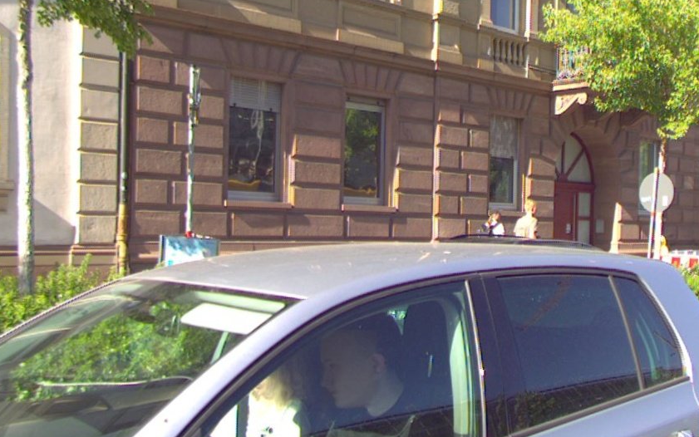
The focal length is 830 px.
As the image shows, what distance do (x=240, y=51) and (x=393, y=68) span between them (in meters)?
3.20

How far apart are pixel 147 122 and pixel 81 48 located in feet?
4.27

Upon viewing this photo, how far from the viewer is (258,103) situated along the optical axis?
13.6 meters

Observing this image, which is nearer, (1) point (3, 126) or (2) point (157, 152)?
(1) point (3, 126)

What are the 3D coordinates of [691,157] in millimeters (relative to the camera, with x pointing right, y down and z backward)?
(8983, -1549, -21175)

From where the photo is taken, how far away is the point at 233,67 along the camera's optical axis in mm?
13122

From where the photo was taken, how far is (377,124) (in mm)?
15381

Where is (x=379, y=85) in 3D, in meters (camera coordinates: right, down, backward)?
(0.55, -2.31, -14.90)

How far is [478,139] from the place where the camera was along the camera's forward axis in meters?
16.3

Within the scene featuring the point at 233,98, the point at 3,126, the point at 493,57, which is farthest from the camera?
the point at 493,57

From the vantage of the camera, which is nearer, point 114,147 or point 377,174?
point 114,147

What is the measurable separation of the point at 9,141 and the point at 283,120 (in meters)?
4.30

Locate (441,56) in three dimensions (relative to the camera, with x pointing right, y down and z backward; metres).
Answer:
(1.76, -2.92, -15.47)

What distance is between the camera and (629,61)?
42.2ft

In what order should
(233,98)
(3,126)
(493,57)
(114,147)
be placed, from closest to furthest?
1. (3,126)
2. (114,147)
3. (233,98)
4. (493,57)

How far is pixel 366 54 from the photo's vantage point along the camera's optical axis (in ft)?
48.0

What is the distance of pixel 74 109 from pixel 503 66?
8.76m

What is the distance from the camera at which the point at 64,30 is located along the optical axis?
11.6 m

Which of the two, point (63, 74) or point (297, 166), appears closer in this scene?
point (63, 74)

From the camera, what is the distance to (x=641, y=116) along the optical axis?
19014 mm

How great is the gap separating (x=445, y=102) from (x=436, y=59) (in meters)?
0.82

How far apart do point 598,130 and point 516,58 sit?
10.6 ft

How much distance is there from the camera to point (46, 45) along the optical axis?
37.6 ft
